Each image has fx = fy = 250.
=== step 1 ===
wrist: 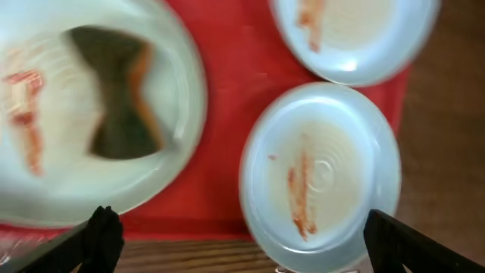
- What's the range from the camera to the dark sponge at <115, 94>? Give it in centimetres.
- 16.4 cm.
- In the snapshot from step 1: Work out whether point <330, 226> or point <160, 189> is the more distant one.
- Point <330, 226>.
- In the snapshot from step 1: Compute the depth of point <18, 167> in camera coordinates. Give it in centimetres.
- 17.8 cm.
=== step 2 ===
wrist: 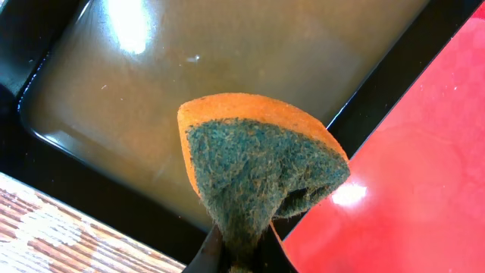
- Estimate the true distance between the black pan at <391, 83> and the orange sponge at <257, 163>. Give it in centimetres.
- 13.1 cm.
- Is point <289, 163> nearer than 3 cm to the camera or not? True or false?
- False.
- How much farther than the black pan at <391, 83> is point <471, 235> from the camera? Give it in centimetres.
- 7.7 cm.
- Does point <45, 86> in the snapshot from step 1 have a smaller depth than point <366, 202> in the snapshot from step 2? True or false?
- True.
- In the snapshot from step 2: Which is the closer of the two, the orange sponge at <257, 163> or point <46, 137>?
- The orange sponge at <257, 163>.
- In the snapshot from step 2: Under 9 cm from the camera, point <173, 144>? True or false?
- False.
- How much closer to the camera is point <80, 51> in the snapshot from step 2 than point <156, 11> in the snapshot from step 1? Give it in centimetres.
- 3.5 cm.
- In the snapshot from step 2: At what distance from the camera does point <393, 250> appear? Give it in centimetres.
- 22.3 cm.
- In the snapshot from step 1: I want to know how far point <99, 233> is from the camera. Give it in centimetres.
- 8.2 cm.
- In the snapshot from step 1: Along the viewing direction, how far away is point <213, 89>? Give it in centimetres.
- 21.9 cm.
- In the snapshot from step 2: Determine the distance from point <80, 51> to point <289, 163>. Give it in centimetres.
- 14.8 cm.
